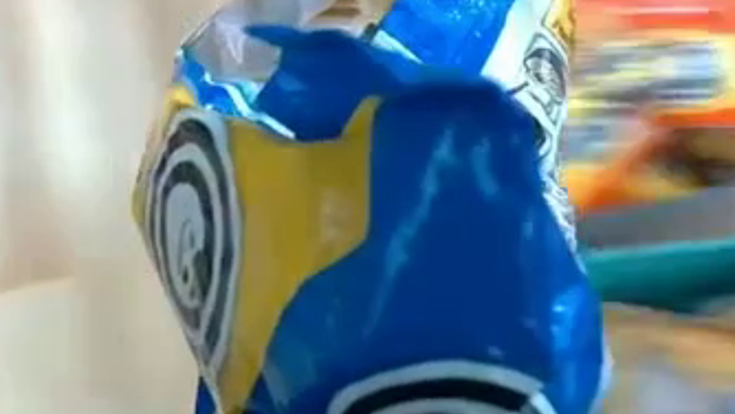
From the lens, the spot at (630,219) is about 22.5 cm away.
From the viewpoint of this photo, the spot at (111,331) is 24.9 cm away.
For the packet at pixel (397,311) versus the spot at (505,14), the deeper object is the spot at (505,14).
The distance from the camera to the spot at (240,357) is 6.7 cm.
Of the spot at (306,285) and the spot at (104,78), the one with the larger depth is the spot at (104,78).
Measured point to point, the spot at (630,219) and the packet at pixel (397,311) are 18.5 cm apart.
